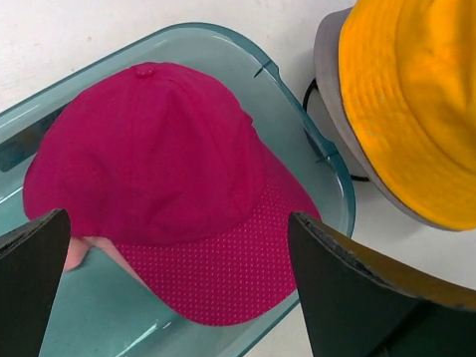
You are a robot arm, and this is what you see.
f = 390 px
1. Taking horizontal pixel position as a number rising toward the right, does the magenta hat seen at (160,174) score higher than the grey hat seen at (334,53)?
No
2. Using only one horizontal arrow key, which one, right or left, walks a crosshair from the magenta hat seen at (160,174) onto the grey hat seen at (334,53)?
Right
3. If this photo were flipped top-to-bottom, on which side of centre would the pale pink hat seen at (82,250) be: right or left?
Left
